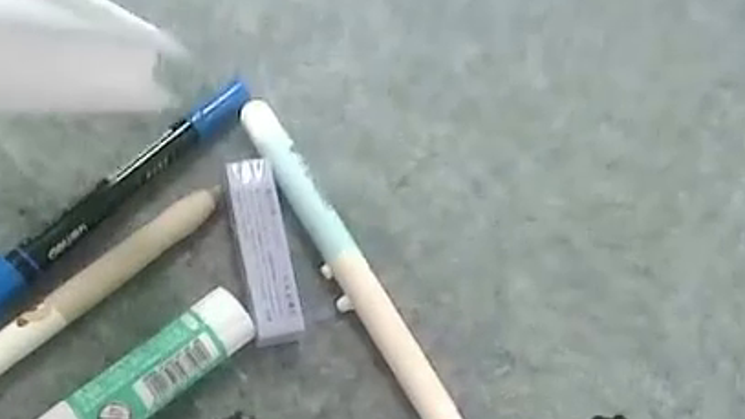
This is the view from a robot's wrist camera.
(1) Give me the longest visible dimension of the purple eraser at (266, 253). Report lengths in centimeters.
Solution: 6.2 centimeters.
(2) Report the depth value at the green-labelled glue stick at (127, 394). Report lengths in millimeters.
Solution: 249 millimeters.
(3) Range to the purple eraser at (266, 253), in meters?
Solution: 0.271 meters.
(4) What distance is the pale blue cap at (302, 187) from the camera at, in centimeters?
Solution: 28.0 centimeters.
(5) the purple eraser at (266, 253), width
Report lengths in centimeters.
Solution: 1.6 centimeters.
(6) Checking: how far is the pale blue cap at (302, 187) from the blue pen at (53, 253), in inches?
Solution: 3.3 inches.
